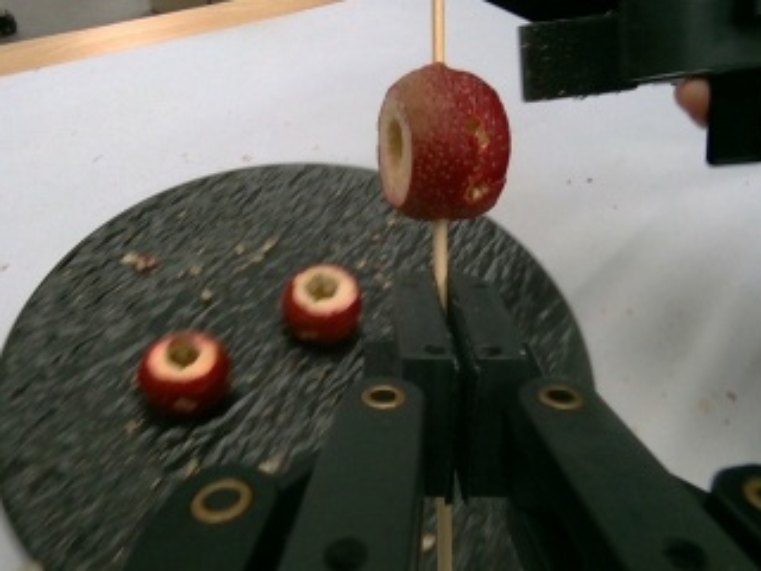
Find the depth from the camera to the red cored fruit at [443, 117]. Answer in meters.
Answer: Somewhere near 0.082 meters.
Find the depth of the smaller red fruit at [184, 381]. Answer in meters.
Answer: Somewhere near 0.166 meters.
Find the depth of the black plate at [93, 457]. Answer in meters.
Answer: Somewhere near 0.157 meters.
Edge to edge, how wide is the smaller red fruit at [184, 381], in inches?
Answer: Roughly 1.1 inches.
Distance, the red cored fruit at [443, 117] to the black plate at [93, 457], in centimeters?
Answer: Around 14.7 centimeters, point to point.
